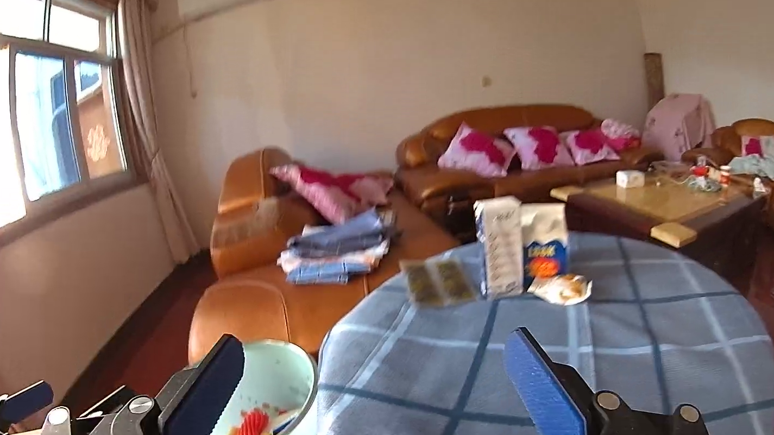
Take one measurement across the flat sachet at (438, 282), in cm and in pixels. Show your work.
Actual span ≈ 9.4 cm
Edges: (407, 284), (469, 282)
Apparent span = sqrt((469 - 407)^2 + (284 - 282)^2) = 62 px
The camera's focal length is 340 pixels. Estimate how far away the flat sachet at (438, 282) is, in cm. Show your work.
Distance from the camera = focal length * actual span / apparent span = 340 * 9.4 / 62 = 51.5 cm
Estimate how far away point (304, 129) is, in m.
2.643
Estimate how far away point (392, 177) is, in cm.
258.4
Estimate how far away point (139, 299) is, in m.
1.873
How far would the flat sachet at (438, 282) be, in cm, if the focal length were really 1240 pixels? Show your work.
Distance from the camera = focal length * actual span / apparent span = 1240 * 9.4 / 62 = 188.0 cm
